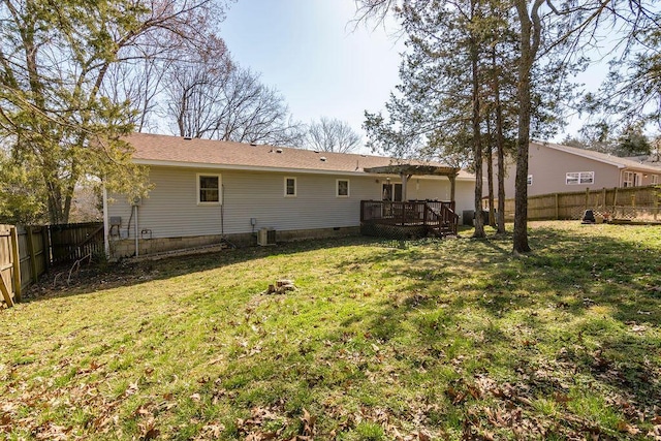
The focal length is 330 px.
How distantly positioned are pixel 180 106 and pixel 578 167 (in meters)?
28.3

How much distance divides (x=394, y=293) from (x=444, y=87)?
9.63m

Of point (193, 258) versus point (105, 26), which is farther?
point (193, 258)

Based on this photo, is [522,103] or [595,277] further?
[522,103]

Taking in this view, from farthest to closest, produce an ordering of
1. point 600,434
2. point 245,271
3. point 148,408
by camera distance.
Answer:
1. point 245,271
2. point 148,408
3. point 600,434

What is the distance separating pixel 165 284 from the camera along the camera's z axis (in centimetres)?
747

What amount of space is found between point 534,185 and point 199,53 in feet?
77.9

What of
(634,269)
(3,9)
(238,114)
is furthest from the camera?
(238,114)

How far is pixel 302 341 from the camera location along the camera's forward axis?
3945mm

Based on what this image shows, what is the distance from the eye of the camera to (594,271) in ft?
20.8

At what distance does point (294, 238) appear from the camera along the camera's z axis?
43.7 ft

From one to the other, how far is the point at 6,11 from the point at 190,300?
544 centimetres

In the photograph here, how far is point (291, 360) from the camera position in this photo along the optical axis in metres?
3.52

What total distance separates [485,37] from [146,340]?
11.7m

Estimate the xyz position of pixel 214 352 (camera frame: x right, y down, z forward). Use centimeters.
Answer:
(-136, 154, 388)

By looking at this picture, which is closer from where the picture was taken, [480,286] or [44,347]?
[44,347]

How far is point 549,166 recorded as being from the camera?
23.7 meters

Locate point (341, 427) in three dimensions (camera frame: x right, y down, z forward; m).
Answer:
(0.08, 1.60, 2.57)

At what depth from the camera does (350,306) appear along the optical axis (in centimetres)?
501

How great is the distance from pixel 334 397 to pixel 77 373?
114 inches

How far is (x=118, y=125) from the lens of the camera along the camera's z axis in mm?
6492

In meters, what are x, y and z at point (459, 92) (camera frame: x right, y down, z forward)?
(4.79, -4.77, 12.40)

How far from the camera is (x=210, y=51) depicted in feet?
44.7
